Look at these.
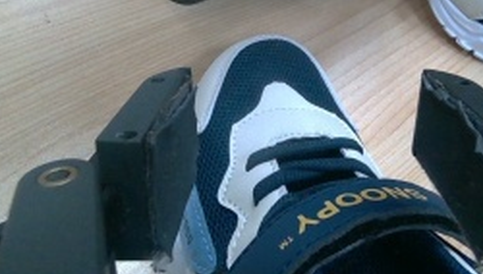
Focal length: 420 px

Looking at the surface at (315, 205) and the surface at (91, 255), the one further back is the surface at (315, 205).
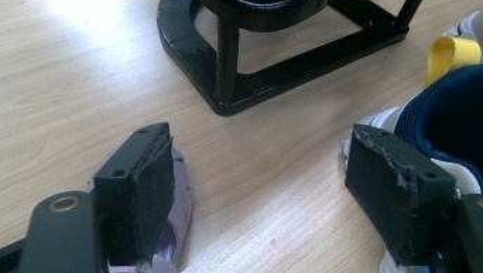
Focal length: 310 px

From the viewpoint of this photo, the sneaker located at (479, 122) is 18.5 centimetres away.
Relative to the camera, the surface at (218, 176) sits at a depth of 23.8 centimetres.
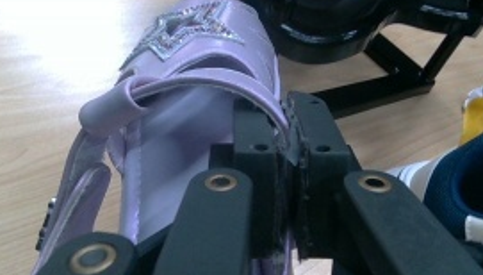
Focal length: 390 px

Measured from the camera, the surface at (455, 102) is 43.0 centimetres away.
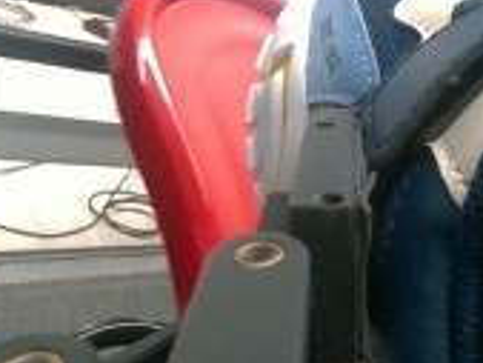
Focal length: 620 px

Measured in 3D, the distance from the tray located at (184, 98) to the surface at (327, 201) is 17.4 centimetres.
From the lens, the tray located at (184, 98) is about 25.3 centimetres away.
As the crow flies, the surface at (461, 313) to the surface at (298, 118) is 7.5 centimetres.
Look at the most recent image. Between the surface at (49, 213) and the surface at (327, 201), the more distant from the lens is the surface at (49, 213).
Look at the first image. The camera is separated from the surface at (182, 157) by 9.7 centimetres.
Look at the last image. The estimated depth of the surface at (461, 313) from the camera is 8.4 centimetres.
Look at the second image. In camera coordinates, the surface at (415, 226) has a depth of 7.4 centimetres.
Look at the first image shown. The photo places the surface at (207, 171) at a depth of 15.3 centimetres.
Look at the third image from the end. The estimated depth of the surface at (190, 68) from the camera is 29.5 centimetres.
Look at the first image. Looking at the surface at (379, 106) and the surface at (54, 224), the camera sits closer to the surface at (54, 224).
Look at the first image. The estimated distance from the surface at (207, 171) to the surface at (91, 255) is 9.4 centimetres.
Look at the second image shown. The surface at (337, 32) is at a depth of 37.4 centimetres.
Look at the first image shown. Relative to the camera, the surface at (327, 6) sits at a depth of 27.4 centimetres.
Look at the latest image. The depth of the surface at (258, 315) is 6.7 centimetres.
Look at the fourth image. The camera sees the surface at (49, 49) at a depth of 101.6 centimetres.
